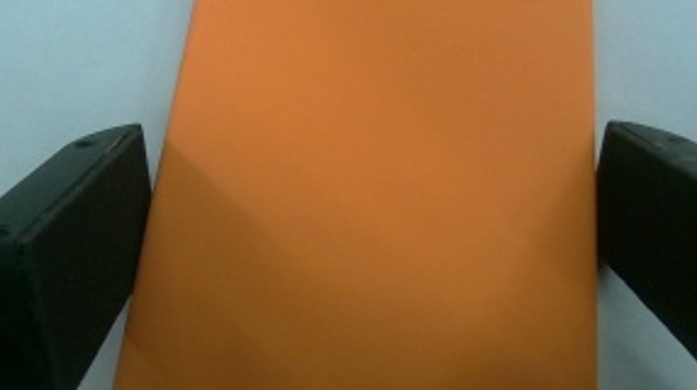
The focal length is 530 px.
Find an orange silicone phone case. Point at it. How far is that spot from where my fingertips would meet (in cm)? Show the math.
Where the fingertips would meet: at (374, 194), depth: about 11.2 cm
Orange silicone phone case: at (364, 305), depth: about 7.8 cm
Ahead = object depth - fingertip depth = 7.8 - 11.2 = -3.4 cm
Right of the fingertips: about -0.4 cm
Down from the fingertips: about 1.4 cm
Total distance = sqrt(ahead^2 + right^2 + down^2) = sqrt((-3.4)^2 + (-0.4)^2 + 1.4^2) = 3.7 cm
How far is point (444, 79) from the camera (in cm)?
8.8
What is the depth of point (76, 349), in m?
0.061
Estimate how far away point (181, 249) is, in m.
0.078
